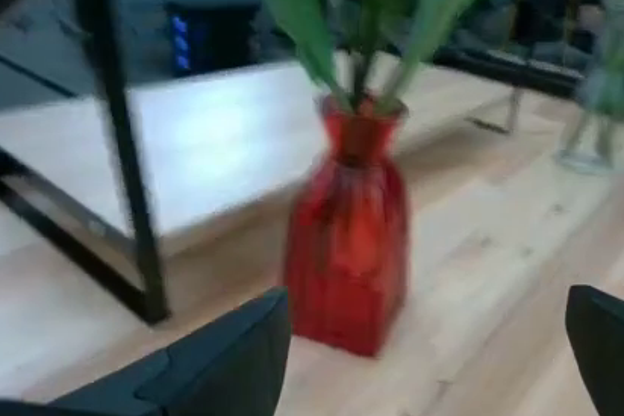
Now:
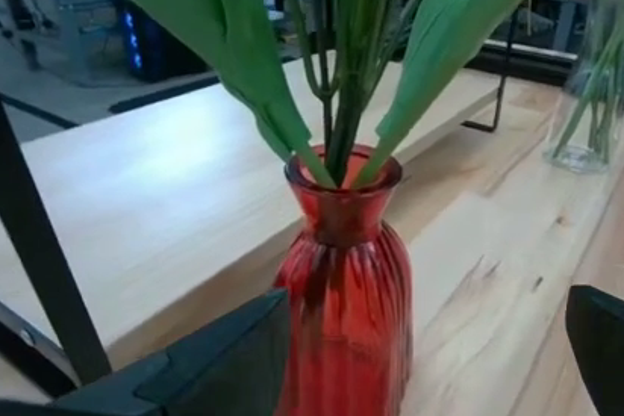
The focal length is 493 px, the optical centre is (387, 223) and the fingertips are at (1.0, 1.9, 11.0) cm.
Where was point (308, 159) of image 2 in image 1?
[335, 92]
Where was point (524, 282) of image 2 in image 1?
[516, 251]
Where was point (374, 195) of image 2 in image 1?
[386, 124]
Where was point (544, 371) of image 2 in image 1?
[522, 316]
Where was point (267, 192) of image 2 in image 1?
[294, 151]
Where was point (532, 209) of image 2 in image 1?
[533, 198]
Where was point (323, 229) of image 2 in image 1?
[341, 152]
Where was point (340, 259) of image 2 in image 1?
[352, 181]
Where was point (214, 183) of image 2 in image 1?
[252, 140]
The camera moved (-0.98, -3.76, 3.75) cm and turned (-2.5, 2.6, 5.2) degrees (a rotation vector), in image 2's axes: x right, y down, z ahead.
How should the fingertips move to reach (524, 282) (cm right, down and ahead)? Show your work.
Same point in image 1: (516, 251)
Lens distortion: small
With the camera's turn undone = (516, 251) rotated by (2.5, -2.6, -5.2) degrees = (493, 219)
Shift in y = 219 - 282 = -63 px
Pixels from centre = 219 - 223 = -4 px
Depth = (focal length × move down - pixels from centre × move ahead) / shift = (493 × (-3.76) - (-4) × 3.75) / (-63) = (-1853.68 - (-15)) / (-63) = -1838.68 / (-63) = 29.2 cm
Right of the camera = (x - centre x) × depth / focal length = (524 - 387) × 29.2 / 493 = 8.1 cm
Down from the camera = (y - centre y) × depth / focal length = (282 - 223) × 29.2 / 493 = 3.5 cm
Offset = (right, down, depth) - fingertips = (8.1, 3.5, 29.2) - (1.0, 1.9, 11.0) = (7.1, 1.6, 18.2) cm
Would closing now pinch that exact spot? no
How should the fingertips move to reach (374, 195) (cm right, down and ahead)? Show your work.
Same point in image 1: (386, 124)
Lens distortion: small
With the camera's turn undone = (386, 124) rotated by (2.5, -2.6, -5.2) degrees = (353, 103)
Shift in y = 103 - 195 = -92 px
Pixels from centre = 103 - 223 = -120 px
Depth = (focal length × move down - pixels from centre × move ahead) / shift = (493 × (-3.76) - (-120) × 3.75) / (-92) = (-1853.68 - (-450)) / (-92) = -1403.68 / (-92) = 15.3 cm
Right of the camera = (x - centre x) × depth / focal length = (374 - 387) × 15.3 / 493 = -0.4 cm
Down from the camera = (y - centre y) × depth / focal length = (195 - 223) × 15.3 / 493 = -0.9 cm
Offset = (right, down, depth) - fingertips = (-0.4, -0.9, 15.3) - (1.0, 1.9, 11.0) = (-1.4, -2.8, 4.3) cm
Would closing now pinch that exact spot? no
